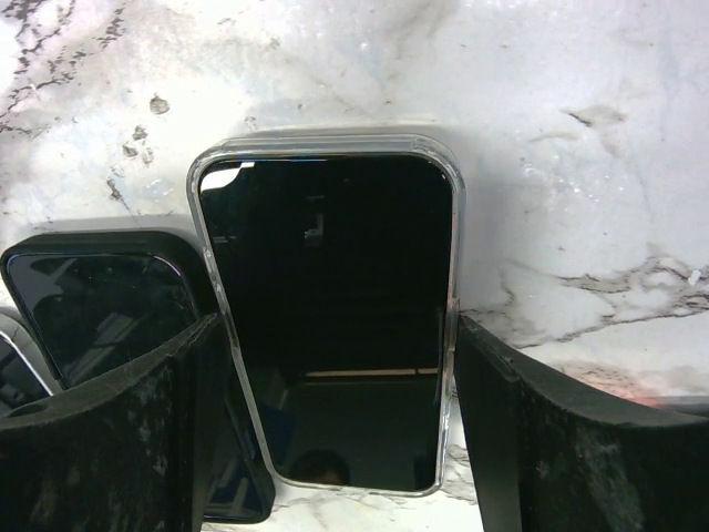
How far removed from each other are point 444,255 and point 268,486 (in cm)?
14.4

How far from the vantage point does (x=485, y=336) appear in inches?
4.66

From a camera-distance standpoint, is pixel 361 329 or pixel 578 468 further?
pixel 361 329

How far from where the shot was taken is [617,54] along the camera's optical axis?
0.106m

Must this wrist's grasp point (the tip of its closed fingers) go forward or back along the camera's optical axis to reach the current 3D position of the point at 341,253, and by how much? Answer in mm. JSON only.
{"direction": "back", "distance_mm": 22}

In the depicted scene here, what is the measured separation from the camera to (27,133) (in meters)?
0.138

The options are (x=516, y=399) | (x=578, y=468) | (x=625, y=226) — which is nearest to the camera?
(x=578, y=468)

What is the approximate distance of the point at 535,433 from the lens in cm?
7.6

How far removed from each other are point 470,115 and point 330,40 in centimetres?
4.2

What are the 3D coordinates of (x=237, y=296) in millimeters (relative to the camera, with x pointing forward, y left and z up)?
(139, 39, -9)

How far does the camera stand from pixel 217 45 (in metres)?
0.118

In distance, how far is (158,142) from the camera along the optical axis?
134 mm

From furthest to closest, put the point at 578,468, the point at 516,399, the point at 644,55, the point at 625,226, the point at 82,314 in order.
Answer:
the point at 82,314, the point at 625,226, the point at 644,55, the point at 516,399, the point at 578,468

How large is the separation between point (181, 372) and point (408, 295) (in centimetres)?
6.7

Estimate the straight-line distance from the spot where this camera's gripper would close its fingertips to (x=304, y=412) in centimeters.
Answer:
4.0

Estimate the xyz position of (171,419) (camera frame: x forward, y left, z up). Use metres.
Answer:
(0.096, 0.042, -0.034)

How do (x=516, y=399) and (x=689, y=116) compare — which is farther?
(x=689, y=116)

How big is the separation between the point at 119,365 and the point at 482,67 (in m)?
0.160

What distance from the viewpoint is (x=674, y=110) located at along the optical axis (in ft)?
0.361

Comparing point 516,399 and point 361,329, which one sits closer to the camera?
point 516,399

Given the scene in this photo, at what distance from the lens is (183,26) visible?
11.7 cm

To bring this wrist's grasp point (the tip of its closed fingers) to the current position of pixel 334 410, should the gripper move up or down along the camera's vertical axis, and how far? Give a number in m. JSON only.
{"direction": "down", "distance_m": 0.033}

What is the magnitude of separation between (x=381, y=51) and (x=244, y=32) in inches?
1.47

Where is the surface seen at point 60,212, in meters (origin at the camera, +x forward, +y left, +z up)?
(0.151, 0.105, 0.020)

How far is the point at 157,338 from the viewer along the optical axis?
0.508 ft

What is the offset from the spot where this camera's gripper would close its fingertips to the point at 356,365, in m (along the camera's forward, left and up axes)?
(0.000, -0.005, -0.013)

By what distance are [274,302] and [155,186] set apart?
0.054 meters
